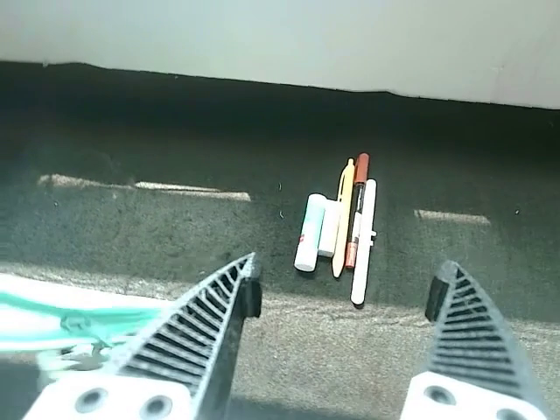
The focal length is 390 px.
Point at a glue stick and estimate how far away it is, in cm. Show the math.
Position in the image: (308, 247)
Opposite edges: (303, 271), (318, 194)
Size in the image = √((318 - 303)² + (271 - 194)²) = 78 px
Physical size ≈ 8.9 cm
Distance = focal length × physical size / size in the image = 390 × 8.9 / 78 = 44.5 cm
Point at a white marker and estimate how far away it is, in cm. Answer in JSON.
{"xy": [368, 234], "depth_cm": 42.7}
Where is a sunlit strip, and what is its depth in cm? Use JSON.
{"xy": [442, 216], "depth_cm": 43.9}
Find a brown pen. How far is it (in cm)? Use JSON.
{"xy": [360, 175], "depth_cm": 46.3}
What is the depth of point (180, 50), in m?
0.494
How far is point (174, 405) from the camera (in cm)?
7.6
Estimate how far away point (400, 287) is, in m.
0.399
